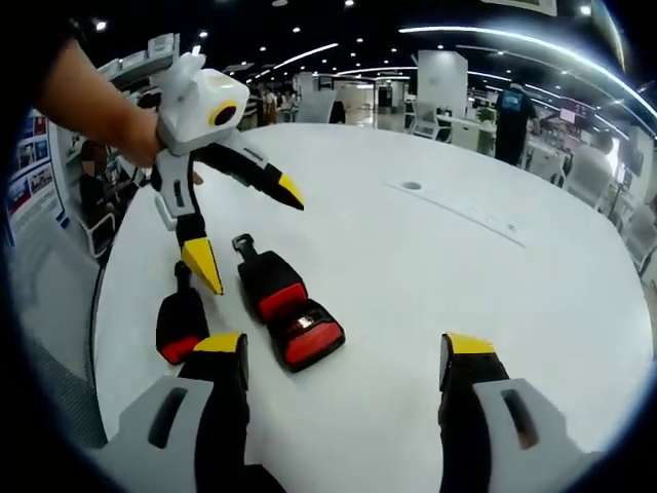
What's the distance to the spot at pixel x=157, y=327 from the camera position? Answer in a sentence.
=> It's about 5.4 inches away.
Is the spot at pixel x=350, y=243 less than 5 inches out from the lens? (yes/no)
=> no
Which sits further from the lens, the spot at pixel x=211, y=314 or the spot at pixel x=409, y=400? Tell me briefly.
=> Looks like the spot at pixel x=211, y=314.
Determine the distance from the spot at pixel x=485, y=260 to the spot at pixel x=211, y=314. Tell me briefly.
=> Around 12.9 inches.
